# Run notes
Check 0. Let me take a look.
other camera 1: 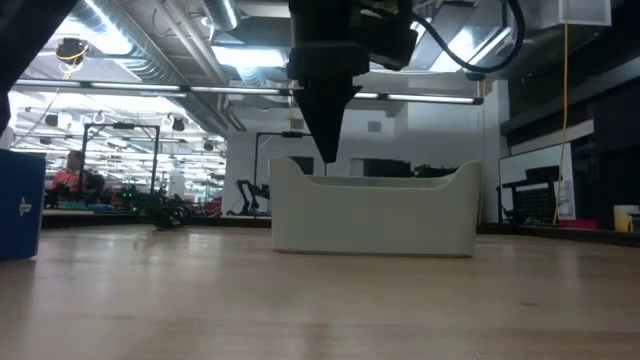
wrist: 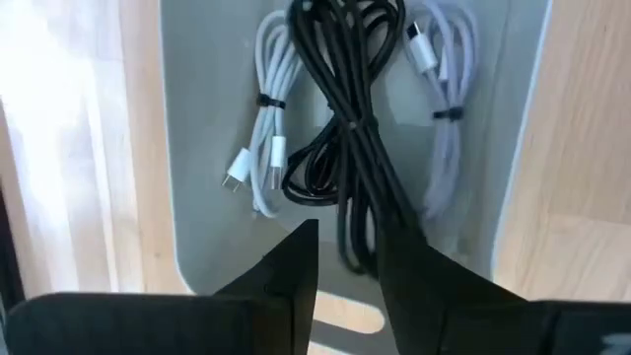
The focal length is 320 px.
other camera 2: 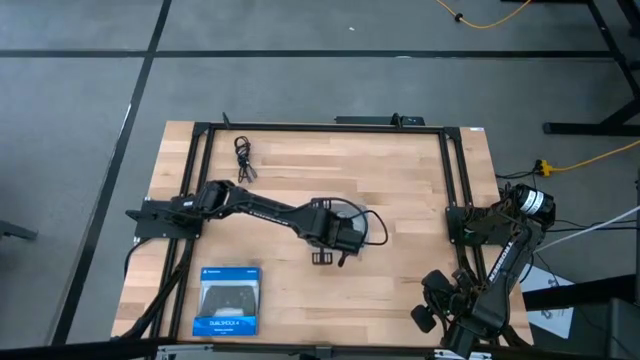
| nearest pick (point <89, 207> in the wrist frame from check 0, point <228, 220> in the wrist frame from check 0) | Point <228, 220> in the wrist frame from check 0. |
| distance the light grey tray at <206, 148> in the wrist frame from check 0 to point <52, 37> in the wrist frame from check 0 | 22 centimetres. |
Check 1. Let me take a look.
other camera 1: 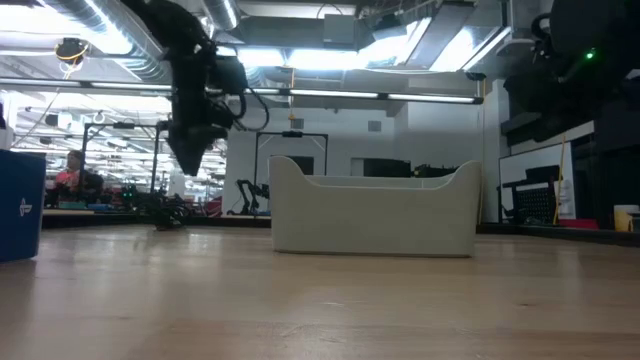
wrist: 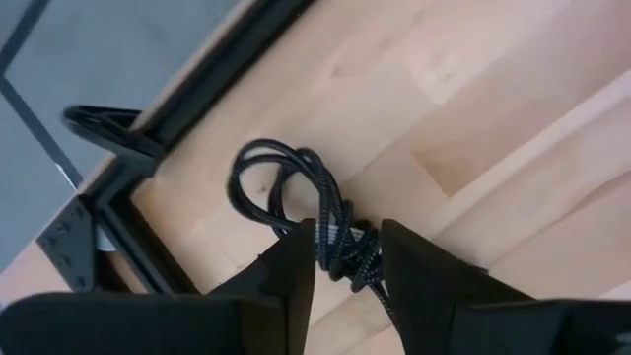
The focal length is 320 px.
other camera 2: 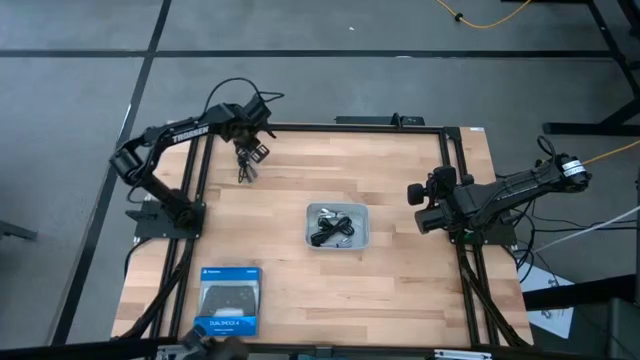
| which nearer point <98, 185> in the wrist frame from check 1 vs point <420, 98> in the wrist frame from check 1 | Point <420, 98> in the wrist frame from check 1. |
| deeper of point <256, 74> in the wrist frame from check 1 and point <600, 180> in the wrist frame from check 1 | Point <256, 74> in the wrist frame from check 1. |
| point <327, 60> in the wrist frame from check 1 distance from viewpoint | 21 centimetres. |
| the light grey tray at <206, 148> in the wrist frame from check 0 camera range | 16 centimetres. |
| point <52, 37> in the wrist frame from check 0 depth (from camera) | 26 centimetres. |
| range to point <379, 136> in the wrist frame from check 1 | 21 centimetres. |
